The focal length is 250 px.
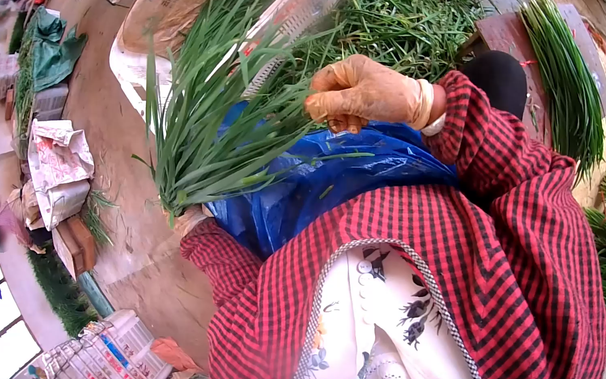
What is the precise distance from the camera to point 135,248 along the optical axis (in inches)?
47.92

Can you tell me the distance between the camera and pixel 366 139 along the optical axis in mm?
432

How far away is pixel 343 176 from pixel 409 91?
0.184 metres

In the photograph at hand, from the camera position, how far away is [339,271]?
0.217 metres

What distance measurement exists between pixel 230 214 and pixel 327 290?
0.824 feet

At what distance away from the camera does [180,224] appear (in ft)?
1.434

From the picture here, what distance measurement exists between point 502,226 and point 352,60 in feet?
0.701

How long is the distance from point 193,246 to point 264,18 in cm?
44.7

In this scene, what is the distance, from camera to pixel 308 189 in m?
0.407

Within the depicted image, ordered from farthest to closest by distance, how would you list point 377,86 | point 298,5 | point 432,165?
point 298,5, point 432,165, point 377,86

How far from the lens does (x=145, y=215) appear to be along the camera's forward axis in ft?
3.634

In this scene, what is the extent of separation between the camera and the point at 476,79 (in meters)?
0.304

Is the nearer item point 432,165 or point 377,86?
point 377,86

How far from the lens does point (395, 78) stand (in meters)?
0.204

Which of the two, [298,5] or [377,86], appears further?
[298,5]

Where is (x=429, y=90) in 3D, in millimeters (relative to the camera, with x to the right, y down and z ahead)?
(117, -93, 197)

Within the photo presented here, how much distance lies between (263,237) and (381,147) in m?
0.250

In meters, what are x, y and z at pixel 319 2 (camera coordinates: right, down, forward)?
(0.034, -0.473, 0.496)

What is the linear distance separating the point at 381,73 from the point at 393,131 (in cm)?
22.9

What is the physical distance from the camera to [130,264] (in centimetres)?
127.7

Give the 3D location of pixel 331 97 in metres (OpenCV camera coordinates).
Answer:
(0.026, -0.087, 0.223)

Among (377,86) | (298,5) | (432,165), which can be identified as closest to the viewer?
(377,86)
